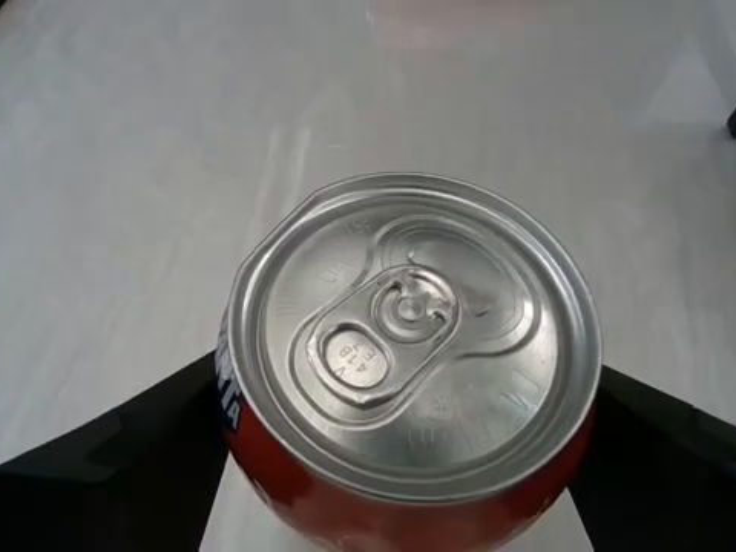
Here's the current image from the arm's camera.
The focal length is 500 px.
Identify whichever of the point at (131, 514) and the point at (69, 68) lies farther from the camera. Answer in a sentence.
When the point at (131, 514) and the point at (69, 68) are compared by camera distance, the farther is the point at (69, 68).
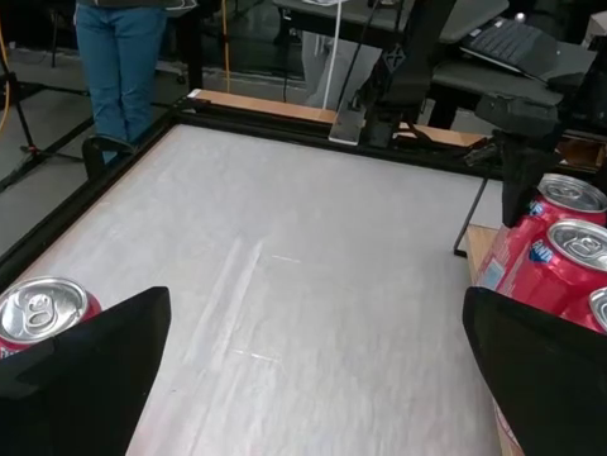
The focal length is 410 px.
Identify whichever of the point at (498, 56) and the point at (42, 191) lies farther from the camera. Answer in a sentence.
When the point at (498, 56) and the point at (42, 191) are compared by camera distance, the farther is the point at (42, 191).
